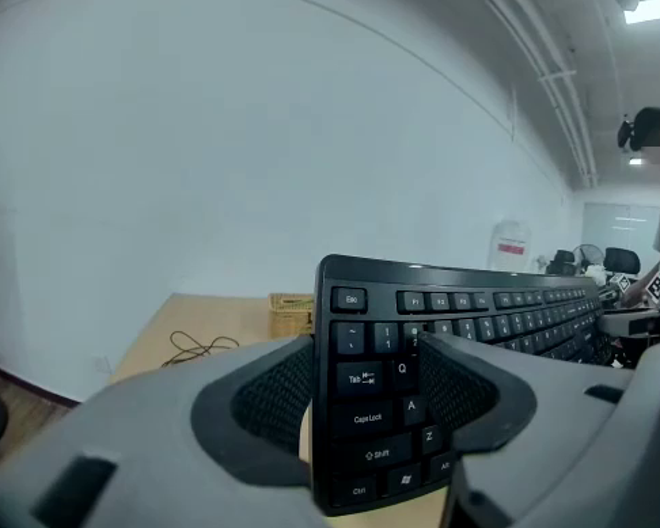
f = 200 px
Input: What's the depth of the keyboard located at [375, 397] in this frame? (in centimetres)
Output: 10.5
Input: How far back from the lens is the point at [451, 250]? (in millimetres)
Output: 1108
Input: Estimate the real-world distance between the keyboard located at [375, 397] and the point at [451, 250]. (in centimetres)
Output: 123.2
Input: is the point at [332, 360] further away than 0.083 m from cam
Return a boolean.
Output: true
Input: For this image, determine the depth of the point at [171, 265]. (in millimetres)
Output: 669
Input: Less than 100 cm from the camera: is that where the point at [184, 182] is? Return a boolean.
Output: true
